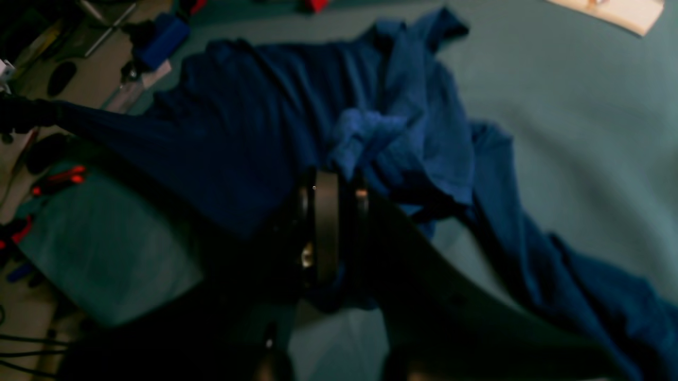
Would you say the t-shirt at (x=296, y=121) lies more than 80 cm from where the camera is?
no
Looking at this photo, what's the depth of pixel (x=563, y=146)? Answer in cm. Roughly is fine.
25
Am I right that pixel (x=436, y=40) is closer to the camera than pixel (x=523, y=184), or not?
no
what depth is pixel (x=248, y=31) at
Answer in cm. Roughly is fine.
53
Need depth of pixel (x=627, y=47) from the camera. Answer in cm. Roughly is fine.
28
Please tell me the depth of pixel (x=591, y=135) as seen from the camera. Answer in cm. Roughly is fine.
25
Can you tell how far pixel (x=603, y=105) is from the camera? Answer in cm. Roughly is fine.
26
Calculate the distance from the t-shirt at (x=296, y=121) to pixel (x=591, y=135). Answer in cm. Roughly is fine.
30
